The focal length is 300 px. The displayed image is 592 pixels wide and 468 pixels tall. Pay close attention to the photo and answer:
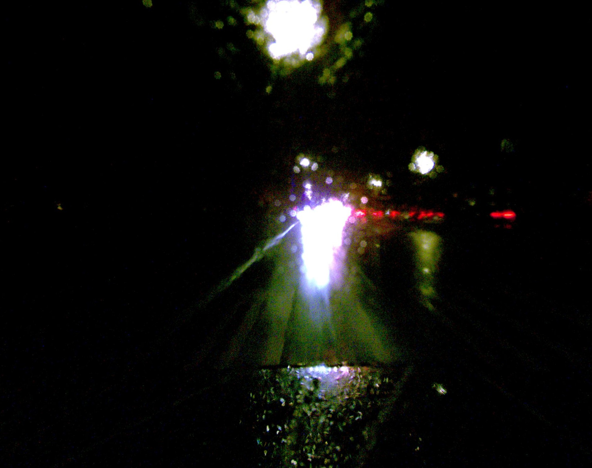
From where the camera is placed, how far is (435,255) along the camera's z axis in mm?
10248

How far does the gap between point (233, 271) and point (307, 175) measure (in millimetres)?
42006

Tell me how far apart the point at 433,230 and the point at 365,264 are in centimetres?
1114

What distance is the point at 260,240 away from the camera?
15042 millimetres

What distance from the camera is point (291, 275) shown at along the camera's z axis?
7762mm

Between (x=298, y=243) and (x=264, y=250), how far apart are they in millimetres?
3492

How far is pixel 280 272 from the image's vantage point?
8305mm

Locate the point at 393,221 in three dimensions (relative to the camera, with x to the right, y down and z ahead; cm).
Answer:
(1007, -131, 3109)

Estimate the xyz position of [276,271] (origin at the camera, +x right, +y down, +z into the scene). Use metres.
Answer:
(-0.52, 1.01, 8.45)

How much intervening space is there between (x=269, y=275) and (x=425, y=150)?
80.3 metres

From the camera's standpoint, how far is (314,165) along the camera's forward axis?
29.4 meters

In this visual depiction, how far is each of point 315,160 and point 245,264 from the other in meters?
20.7

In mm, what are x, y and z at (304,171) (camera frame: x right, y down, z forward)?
(1329, -9920, 48164)

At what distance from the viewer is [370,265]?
29.5 feet

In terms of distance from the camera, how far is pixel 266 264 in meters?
9.68

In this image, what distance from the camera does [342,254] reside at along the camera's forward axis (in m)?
11.3

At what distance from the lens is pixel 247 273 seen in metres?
8.54
